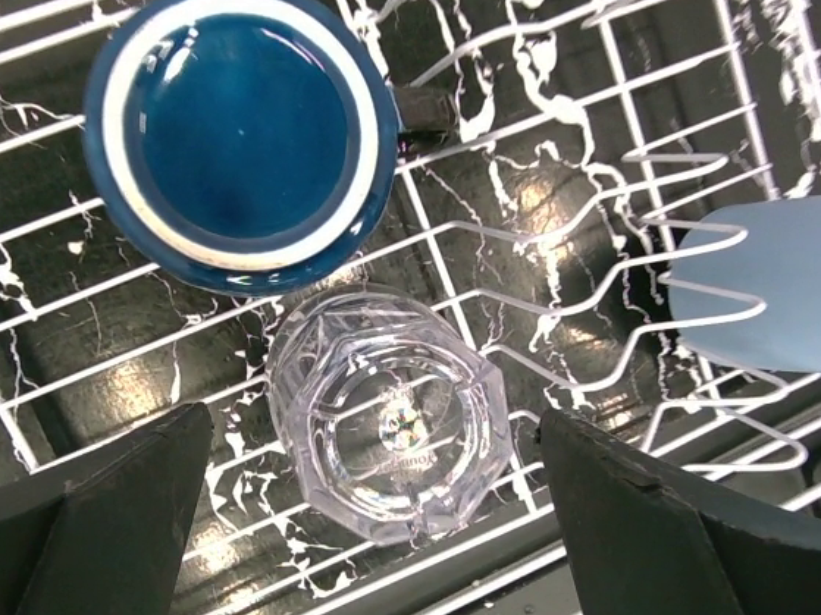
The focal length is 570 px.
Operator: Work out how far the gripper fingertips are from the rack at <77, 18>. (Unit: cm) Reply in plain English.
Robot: About 22 centimetres from the rack at <77, 18>.
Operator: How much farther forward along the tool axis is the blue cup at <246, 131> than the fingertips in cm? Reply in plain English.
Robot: 6 centimetres.
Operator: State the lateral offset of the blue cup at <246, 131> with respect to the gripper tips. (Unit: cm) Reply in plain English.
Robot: Maybe 4 centimetres left.
